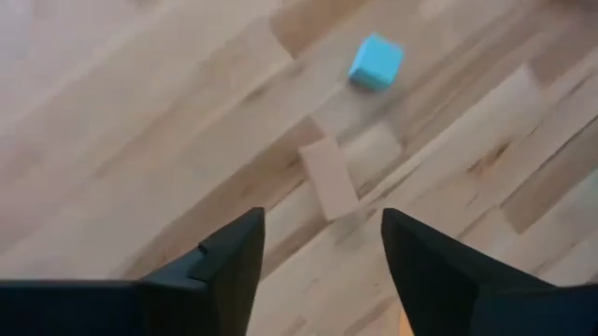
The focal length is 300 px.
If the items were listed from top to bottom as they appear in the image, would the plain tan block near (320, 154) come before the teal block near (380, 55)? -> No
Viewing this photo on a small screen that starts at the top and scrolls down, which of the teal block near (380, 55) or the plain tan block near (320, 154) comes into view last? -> The plain tan block
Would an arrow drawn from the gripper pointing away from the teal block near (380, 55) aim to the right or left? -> Left
